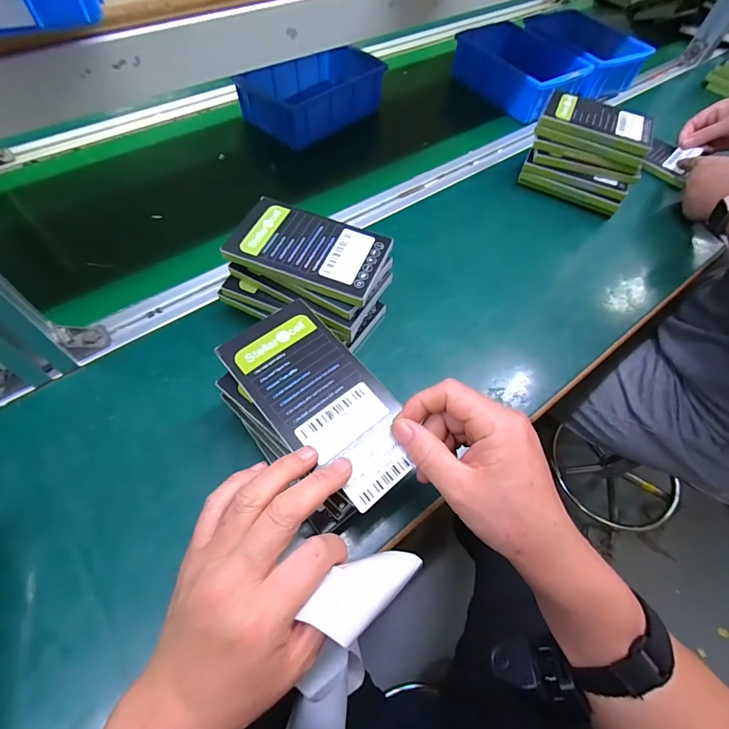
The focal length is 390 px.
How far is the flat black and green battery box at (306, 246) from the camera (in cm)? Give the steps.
Opposite edges: (235, 229), (380, 276)
Actual span ≈ 13.6 cm
Span in pixels = √((380 - 235)² + (276 - 229)²) = 152 px
Depth = focal length × actual span / span in pixels = 390 × 13.6 / 152 = 34.9 cm
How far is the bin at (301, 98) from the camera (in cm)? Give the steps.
Opposite edges: (240, 109), (386, 69)
Actual span ≈ 22.5 cm
Span in pixels = √((386 - 240)² + (109 - 69)²) = 151 px
Depth = focal length × actual span / span in pixels = 390 × 22.5 / 151 = 58.1 cm
